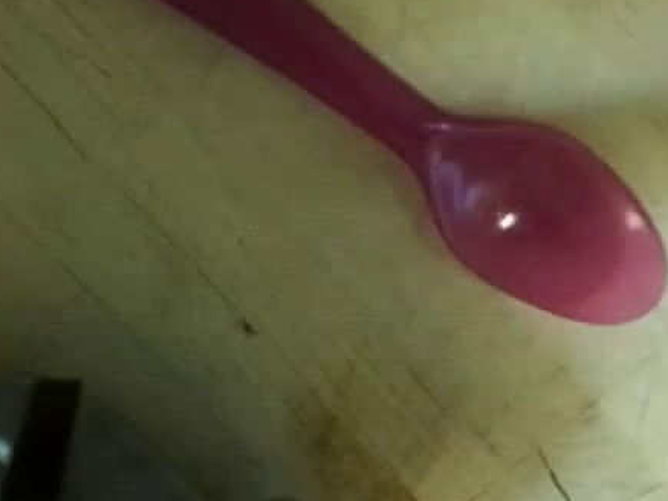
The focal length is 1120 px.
I need to know: is point [363, 148] over 350 mm from the camera? Reply YES or NO. NO
distance camera point [624, 197] 240 mm
distance camera point [202, 87] 237 mm
What's the depth of point [598, 298] in this frame? 248 mm
What's the distance to point [167, 394] from the camera position? 264 mm
How far apart are point [202, 87] and point [167, 394] in real space, point to point? 75 mm
